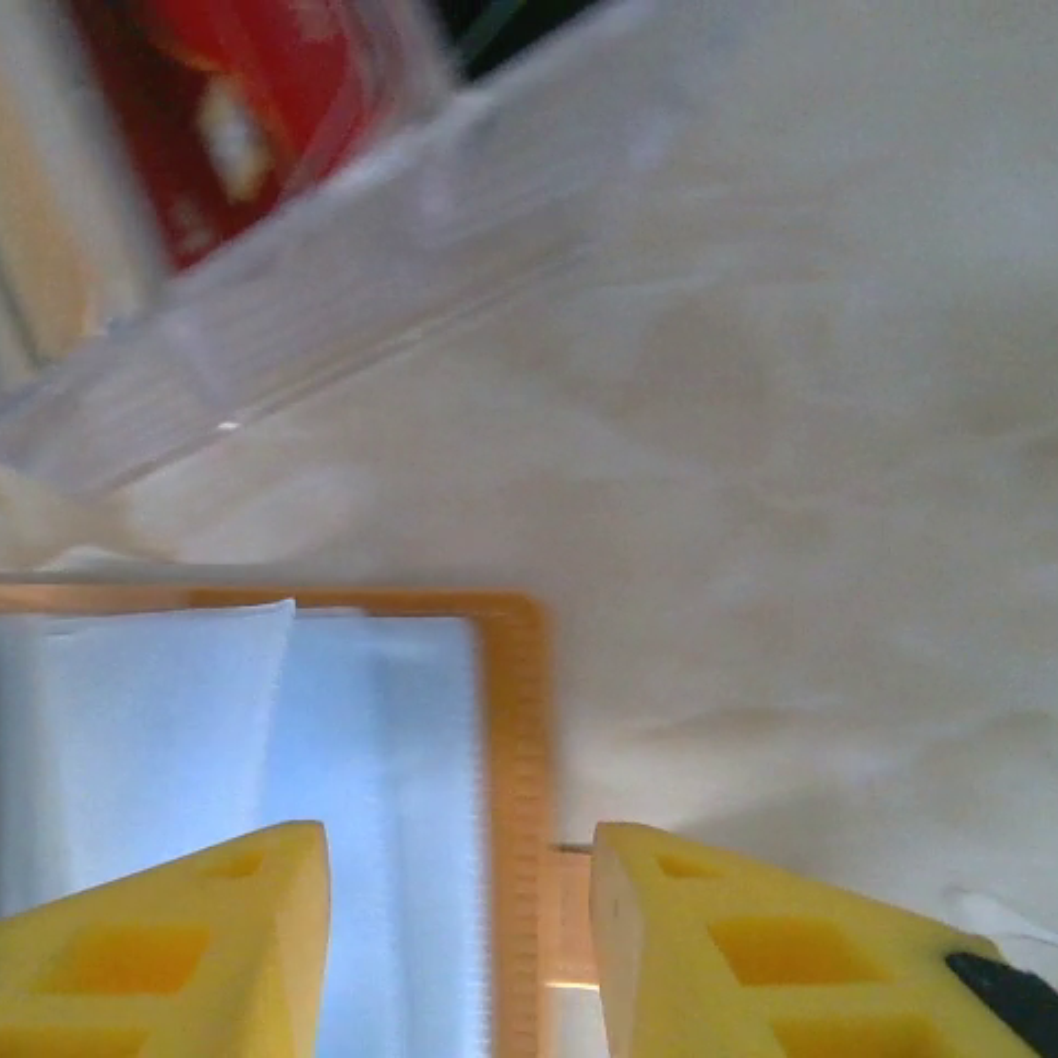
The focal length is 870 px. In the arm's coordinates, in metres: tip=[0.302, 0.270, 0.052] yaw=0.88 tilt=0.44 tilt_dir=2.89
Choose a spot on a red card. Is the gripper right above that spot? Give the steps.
Red card: pixel (225, 89)
Where the gripper would land: (511, 754)
Offset right in the image ≈ -0.023 m
Offset up in the image ≈ 0.082 m
Image right, in the arm's axes = (cos(yaw), sin(yaw)) = (cos(0.88), sin(0.88)) = (0.637, 0.771)
Image up, in the arm's axes = (-sin(yaw), cos(yaw)) = (-0.771, 0.637)
Move = offset right · image right + offset up · image up = -0.023 · (0.637, 0.771) + 0.082 · (-0.771, 0.637) = (-0.078, 0.035) m
Target = tip + move = (0.302, 0.270) + (-0.078, 0.035) = (0.224, 0.305) m
Length of the move = √((-0.078)² + 0.035²) = 0.085 m
Lined up (within 0.02 m)? 0.085 ≥ 0.02, so no
